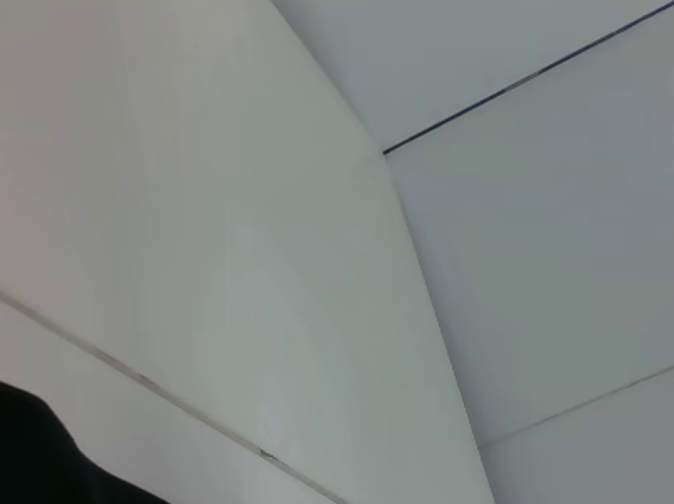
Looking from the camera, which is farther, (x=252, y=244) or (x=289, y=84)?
(x=289, y=84)

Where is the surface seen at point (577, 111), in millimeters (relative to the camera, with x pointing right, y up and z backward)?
(256, 149, -1100)

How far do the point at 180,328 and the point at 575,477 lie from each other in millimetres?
543

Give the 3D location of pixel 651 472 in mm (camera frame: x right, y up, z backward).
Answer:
(280, -197, -902)

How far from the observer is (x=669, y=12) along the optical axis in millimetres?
1096

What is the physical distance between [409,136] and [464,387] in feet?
1.032

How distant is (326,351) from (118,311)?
0.253m

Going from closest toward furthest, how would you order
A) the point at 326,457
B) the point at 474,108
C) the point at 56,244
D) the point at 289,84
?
the point at 56,244, the point at 326,457, the point at 289,84, the point at 474,108

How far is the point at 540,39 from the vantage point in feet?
3.626

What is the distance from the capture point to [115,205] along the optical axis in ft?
1.666

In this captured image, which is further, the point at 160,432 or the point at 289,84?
the point at 289,84

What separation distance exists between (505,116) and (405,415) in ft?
1.502

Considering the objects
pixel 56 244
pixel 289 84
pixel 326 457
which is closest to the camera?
pixel 56 244

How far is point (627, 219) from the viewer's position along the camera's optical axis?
3.347 feet

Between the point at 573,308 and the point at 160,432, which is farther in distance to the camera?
the point at 573,308

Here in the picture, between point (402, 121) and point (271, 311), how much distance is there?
572mm

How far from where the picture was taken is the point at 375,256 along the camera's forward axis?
3.106 feet

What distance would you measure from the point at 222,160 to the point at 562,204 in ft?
1.611

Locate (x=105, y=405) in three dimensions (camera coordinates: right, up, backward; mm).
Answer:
(-95, -63, -419)

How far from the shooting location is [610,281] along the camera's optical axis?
1000mm

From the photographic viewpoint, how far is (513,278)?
1053mm

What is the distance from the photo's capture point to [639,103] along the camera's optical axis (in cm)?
106.9

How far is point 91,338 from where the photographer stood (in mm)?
432
